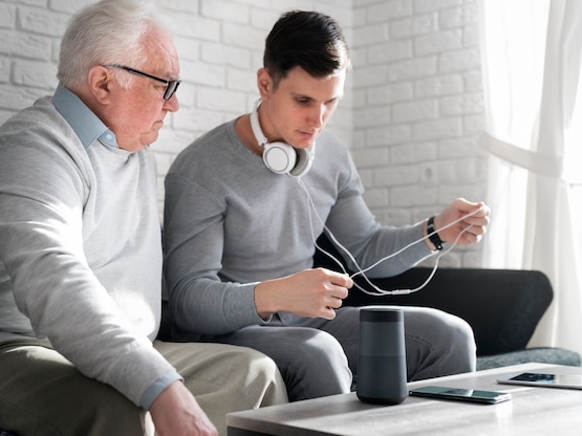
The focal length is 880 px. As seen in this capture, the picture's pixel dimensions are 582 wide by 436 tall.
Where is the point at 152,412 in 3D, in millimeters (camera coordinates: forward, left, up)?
(1311, 208, -292)

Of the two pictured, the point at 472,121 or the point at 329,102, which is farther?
the point at 472,121

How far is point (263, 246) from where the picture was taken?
2.21 metres

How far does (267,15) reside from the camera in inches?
129

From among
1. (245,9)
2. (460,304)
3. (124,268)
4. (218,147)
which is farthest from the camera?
(245,9)

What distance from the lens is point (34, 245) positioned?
1.47 m

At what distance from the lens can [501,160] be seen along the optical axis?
3.07 m

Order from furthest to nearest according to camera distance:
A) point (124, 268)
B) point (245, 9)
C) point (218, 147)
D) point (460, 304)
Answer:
point (245, 9)
point (460, 304)
point (218, 147)
point (124, 268)

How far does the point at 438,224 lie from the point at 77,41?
1056 millimetres

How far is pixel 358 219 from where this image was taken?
252cm

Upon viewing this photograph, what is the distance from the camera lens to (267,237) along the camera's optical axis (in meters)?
2.22

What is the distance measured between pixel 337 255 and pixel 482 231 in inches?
19.7

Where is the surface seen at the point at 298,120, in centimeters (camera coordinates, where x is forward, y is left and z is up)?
(215, -2, 24)

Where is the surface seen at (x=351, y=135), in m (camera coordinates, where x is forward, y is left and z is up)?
(3.63, -0.25, 0.34)

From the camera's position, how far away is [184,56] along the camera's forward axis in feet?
9.86

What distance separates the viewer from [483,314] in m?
2.63

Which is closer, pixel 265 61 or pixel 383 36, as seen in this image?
pixel 265 61

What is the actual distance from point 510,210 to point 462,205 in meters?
0.81

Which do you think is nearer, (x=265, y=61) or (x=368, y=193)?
(x=265, y=61)

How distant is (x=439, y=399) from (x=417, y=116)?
202cm

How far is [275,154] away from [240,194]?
5.2 inches

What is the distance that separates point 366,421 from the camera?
1.35 metres

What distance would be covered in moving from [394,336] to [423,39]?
2.12 metres
